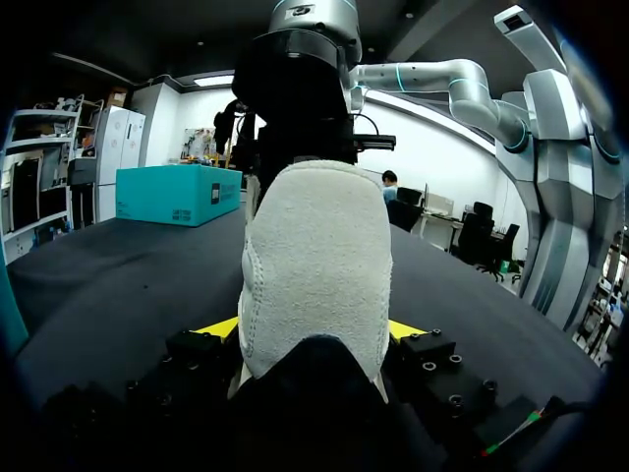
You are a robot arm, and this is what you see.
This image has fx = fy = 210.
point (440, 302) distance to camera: 0.229 m
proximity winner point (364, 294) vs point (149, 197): Point (364, 294)
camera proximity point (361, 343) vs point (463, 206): Point (361, 343)
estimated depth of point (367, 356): 0.063 m
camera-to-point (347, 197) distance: 0.075 m
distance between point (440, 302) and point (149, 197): 0.612 m
